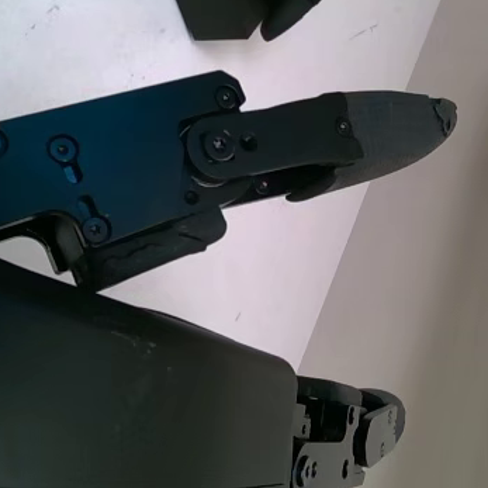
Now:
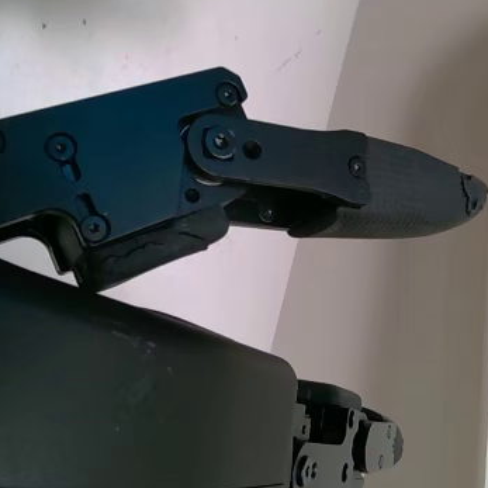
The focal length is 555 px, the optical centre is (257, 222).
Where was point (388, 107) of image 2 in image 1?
[467, 97]
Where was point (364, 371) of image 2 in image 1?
[410, 361]
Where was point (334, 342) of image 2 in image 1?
[382, 328]
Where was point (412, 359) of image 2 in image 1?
[462, 355]
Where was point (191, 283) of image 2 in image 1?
[239, 239]
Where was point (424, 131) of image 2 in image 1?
out of view
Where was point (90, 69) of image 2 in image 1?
[154, 2]
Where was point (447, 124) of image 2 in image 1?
out of view
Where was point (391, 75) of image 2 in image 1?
[474, 64]
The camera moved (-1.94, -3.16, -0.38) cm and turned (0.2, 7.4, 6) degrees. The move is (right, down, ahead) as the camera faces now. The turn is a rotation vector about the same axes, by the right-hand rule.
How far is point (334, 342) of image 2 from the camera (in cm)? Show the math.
Same point in image 1: (382, 328)
Lens distortion: small
With the camera's turn undone = (382, 328) rotated by (-0.2, -7.4, -6) degrees = (319, 318)
Parallax in y = 318 - 342 = -24 px
Pixels from centre = 318 - 222 = 96 px
Depth = (focal length · move down - pixels from centre · move ahead) / parallax = (555 · (-3.16) - 96 · (-0.38)) / (-24) = (-1753.8 - (-36.48)) / (-24) = -1717.32 / (-24) = 71.6 cm
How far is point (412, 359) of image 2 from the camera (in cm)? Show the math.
Same point in image 1: (462, 355)
Lens distortion: small
With the camera's turn undone = (462, 355) rotated by (-0.2, -7.4, -6) degrees = (396, 334)
Parallax in y = 334 - 359 = -25 px
Pixels from centre = 334 - 222 = 112 px
Depth = (focal length · move down - pixels from centre · move ahead) / parallax = (555 · (-3.16) - 112 · (-0.38)) / (-25) = (-1753.8 - (-42.56)) / (-25) = -1711.24 / (-25) = 68.4 cm
